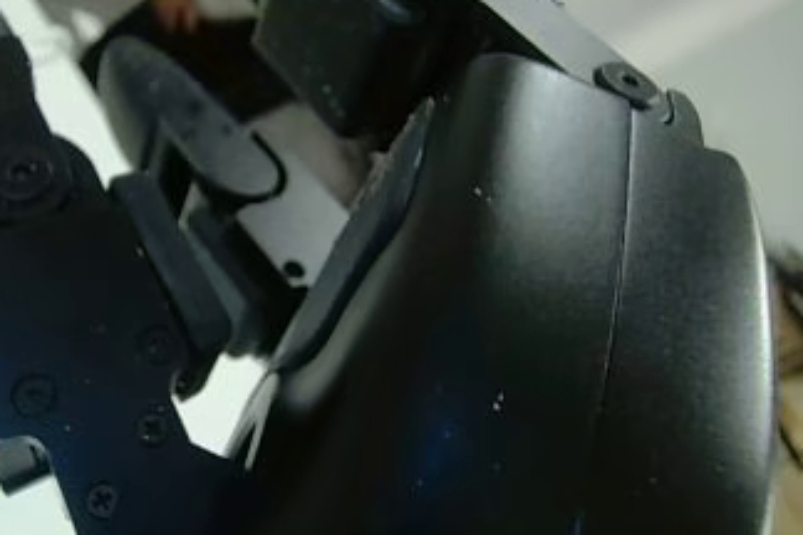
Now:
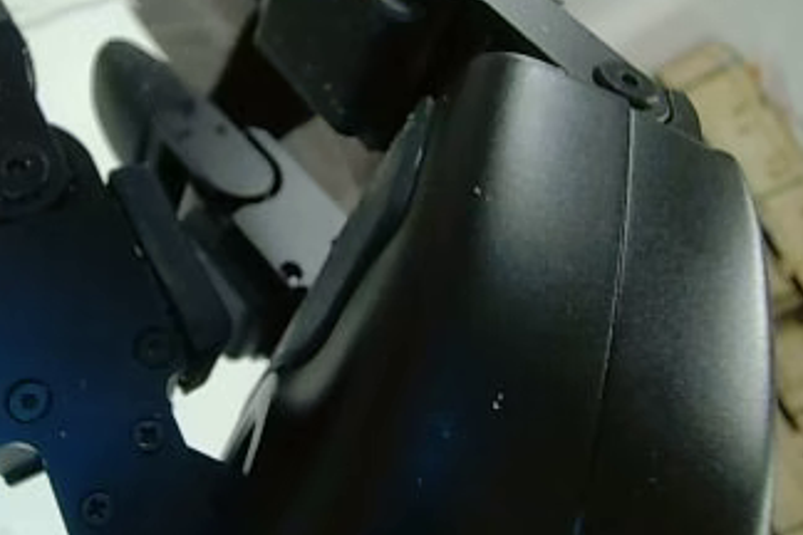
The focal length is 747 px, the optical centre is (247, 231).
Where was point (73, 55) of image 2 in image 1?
hidden
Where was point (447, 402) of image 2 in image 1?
on the gripper
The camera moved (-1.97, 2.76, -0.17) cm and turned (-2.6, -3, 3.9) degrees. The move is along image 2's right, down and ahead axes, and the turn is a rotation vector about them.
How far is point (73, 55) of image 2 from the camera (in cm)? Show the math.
Same point in image 1: hidden, so can't triangulate
Depth ≈ 49.1 cm
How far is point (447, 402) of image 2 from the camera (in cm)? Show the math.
Same point in image 1: it moves with the camera, so can't triangulate
Depth ≈ 5.5 cm
